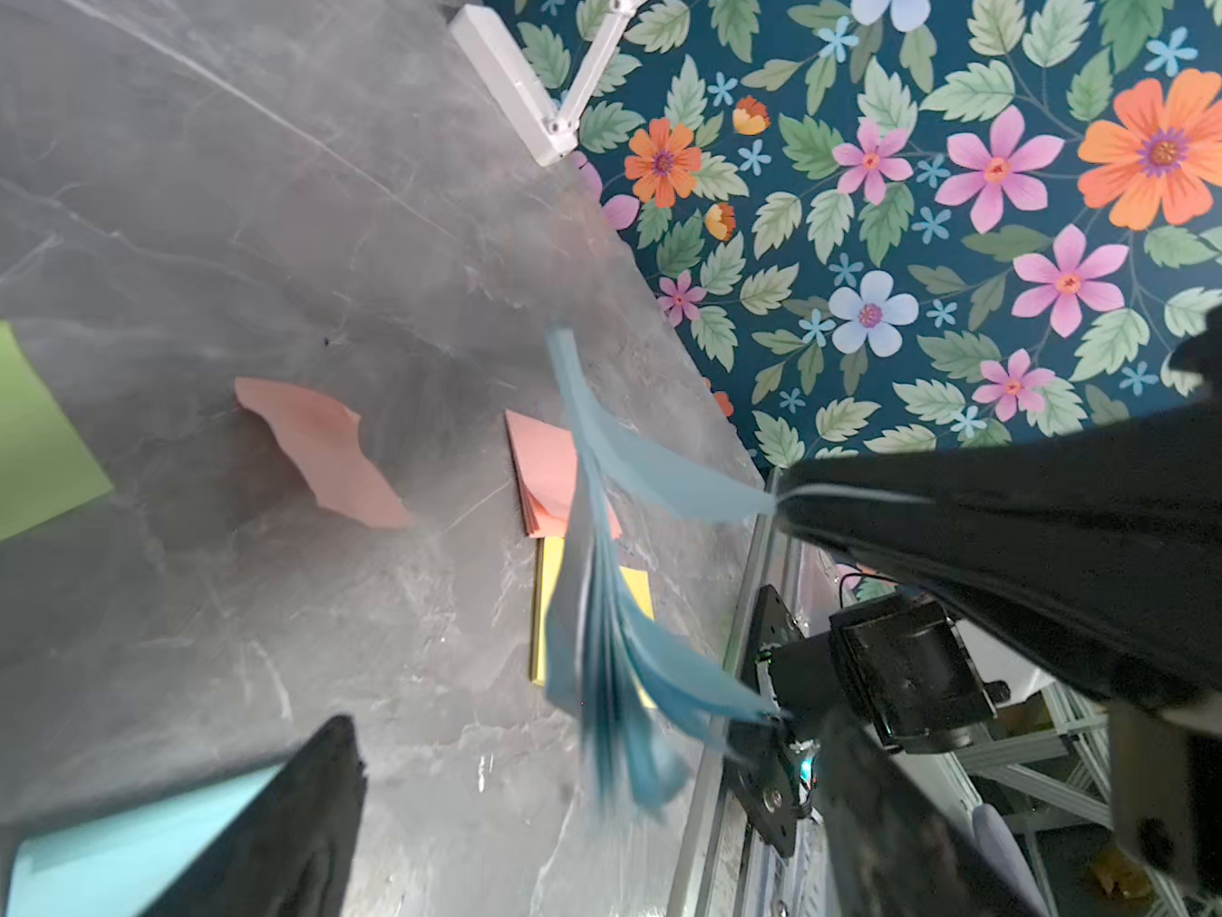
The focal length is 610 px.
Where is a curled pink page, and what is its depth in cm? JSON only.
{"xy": [314, 426], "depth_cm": 25.7}
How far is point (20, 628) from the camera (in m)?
0.160
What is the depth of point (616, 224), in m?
0.741
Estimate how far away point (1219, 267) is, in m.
0.571
